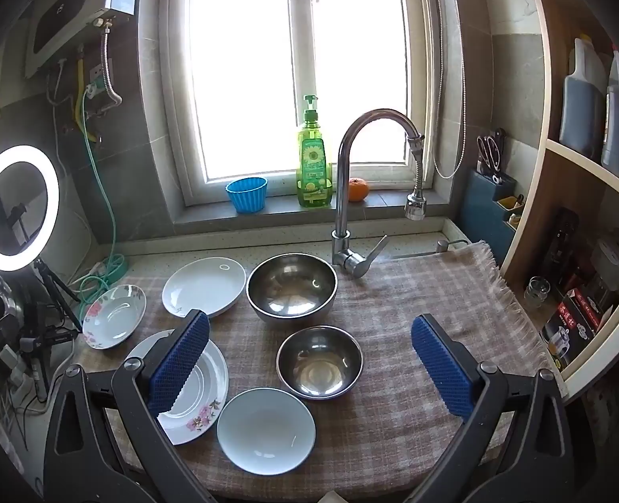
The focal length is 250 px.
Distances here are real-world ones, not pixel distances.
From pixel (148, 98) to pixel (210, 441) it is 71.6 cm.
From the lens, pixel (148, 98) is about 42.2 cm away.
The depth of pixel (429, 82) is 52.6 cm.
